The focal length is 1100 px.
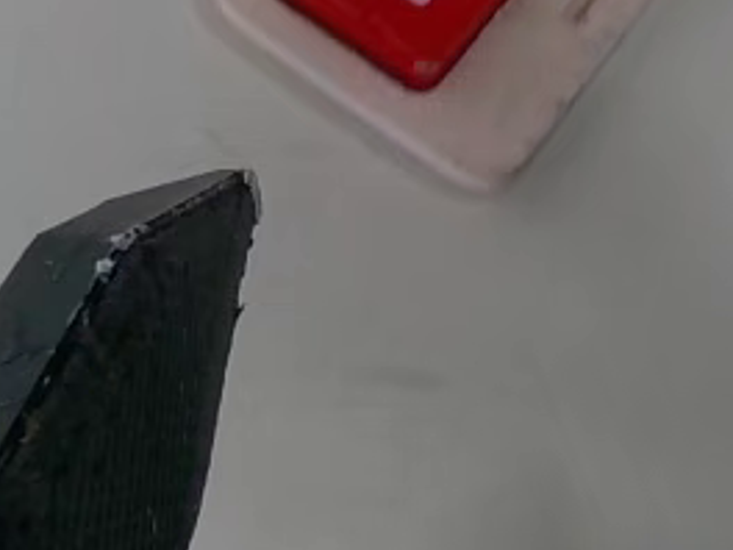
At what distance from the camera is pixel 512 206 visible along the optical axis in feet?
0.561

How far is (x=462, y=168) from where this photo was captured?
0.170 meters

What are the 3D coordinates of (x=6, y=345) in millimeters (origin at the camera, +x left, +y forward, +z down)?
(21, 71, 4)

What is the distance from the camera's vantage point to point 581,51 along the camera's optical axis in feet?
0.569

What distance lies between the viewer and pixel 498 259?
0.169 metres

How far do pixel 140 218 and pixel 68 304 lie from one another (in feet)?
0.041

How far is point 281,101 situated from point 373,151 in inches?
0.66

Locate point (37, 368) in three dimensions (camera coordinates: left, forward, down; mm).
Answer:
(19, 69, 5)

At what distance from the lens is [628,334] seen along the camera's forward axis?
6.52 inches

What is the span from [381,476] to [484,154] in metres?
0.050

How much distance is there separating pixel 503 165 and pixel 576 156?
1.3cm

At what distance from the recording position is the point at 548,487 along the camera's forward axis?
16.0 centimetres

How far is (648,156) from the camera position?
173mm

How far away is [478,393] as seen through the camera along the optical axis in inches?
6.45

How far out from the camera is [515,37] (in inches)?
6.82

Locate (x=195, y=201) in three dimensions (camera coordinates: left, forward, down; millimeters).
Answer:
(13, 91, -6)
